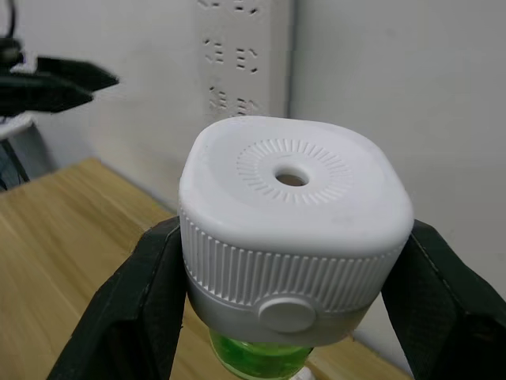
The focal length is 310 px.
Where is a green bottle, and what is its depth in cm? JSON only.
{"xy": [257, 360], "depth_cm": 9.0}
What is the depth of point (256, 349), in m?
0.09
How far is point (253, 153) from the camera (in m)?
0.08
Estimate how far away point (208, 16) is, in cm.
23.7
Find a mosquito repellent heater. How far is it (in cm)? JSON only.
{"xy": [292, 238], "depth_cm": 6.1}
